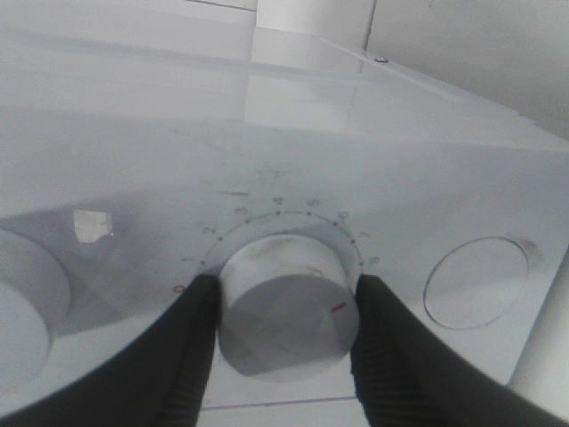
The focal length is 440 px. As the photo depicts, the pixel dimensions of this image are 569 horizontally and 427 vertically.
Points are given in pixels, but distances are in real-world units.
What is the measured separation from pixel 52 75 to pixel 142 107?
0.032 m

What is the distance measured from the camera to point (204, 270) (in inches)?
4.65

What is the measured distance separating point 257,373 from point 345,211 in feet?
0.155

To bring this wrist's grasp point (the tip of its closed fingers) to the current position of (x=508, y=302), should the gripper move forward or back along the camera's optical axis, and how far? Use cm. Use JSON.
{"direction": "forward", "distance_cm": 2.2}

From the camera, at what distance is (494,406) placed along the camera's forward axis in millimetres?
68

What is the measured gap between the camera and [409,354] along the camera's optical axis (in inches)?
3.31

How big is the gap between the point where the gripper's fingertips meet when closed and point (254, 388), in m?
0.038

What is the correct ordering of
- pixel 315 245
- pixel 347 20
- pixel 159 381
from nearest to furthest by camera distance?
pixel 159 381 < pixel 315 245 < pixel 347 20

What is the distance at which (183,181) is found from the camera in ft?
0.351

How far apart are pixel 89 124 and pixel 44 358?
0.180 ft

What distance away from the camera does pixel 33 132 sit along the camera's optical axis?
0.097m

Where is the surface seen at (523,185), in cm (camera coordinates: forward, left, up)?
(12.4, -6.6, 0.3)

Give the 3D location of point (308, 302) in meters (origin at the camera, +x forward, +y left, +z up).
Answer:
(0.108, -0.006, -0.026)

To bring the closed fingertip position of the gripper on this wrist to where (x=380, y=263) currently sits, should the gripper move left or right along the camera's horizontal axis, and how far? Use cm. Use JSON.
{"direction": "right", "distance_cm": 2.7}

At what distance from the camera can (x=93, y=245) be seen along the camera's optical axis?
11.0 cm

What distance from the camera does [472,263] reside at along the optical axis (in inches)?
5.23

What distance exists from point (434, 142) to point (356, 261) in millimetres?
38

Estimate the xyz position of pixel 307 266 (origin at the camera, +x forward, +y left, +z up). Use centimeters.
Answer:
(10.7, -0.5, -1.7)

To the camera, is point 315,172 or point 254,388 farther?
point 254,388

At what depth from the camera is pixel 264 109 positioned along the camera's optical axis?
0.117 m

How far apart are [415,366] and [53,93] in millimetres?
97

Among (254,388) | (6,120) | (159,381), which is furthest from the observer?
(254,388)

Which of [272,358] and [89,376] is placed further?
[272,358]

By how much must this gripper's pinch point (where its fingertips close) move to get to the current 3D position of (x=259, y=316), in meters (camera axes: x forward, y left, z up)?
(-0.013, 0.006, 0.003)

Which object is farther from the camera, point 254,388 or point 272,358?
point 254,388

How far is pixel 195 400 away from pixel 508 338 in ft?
0.352

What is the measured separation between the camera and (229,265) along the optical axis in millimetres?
116
